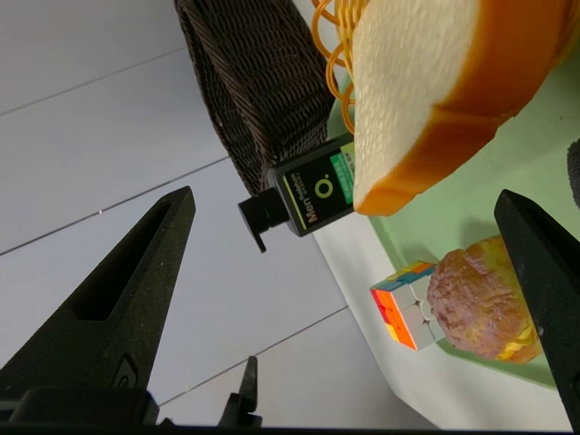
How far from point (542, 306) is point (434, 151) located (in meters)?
0.061

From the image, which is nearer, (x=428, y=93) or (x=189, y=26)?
(x=428, y=93)

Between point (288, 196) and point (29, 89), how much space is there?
0.304m

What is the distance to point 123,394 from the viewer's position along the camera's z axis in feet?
0.190

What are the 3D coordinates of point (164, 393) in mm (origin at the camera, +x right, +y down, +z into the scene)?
(-243, 341, 767)

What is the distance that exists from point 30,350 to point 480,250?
0.739ft

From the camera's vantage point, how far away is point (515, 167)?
0.676ft

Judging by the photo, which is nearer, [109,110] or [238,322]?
[109,110]

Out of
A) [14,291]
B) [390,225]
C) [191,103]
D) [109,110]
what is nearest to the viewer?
[390,225]

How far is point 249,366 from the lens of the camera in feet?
1.705

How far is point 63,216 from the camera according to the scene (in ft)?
2.449

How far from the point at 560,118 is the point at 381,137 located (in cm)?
8.5

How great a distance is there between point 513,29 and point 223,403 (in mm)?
823

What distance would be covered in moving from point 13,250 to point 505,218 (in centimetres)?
89.4

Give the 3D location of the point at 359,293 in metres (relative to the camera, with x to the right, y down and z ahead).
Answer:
(0.123, 0.135, 0.685)

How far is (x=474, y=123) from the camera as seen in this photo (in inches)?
4.44

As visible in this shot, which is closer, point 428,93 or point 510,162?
point 428,93

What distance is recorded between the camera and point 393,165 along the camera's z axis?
148 mm

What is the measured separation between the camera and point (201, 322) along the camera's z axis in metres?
0.797

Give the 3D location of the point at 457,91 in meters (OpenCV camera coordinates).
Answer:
(0.045, -0.034, 0.103)

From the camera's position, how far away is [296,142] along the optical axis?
0.381 metres

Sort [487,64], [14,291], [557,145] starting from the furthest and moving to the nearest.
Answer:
[14,291]
[557,145]
[487,64]

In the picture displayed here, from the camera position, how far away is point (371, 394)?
0.806 meters
